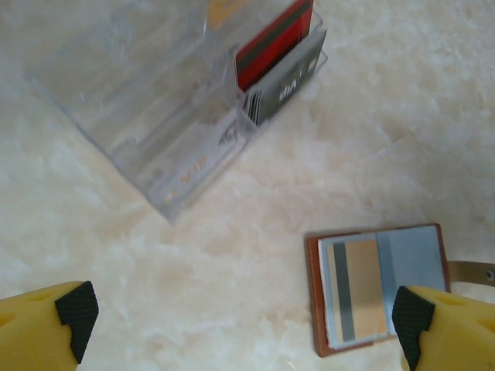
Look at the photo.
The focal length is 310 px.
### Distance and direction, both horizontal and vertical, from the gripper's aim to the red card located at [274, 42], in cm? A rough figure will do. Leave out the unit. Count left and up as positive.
-2, 7

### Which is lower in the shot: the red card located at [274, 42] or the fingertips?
the fingertips

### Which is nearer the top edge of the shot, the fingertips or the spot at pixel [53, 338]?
the fingertips

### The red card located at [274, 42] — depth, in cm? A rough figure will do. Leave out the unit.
22

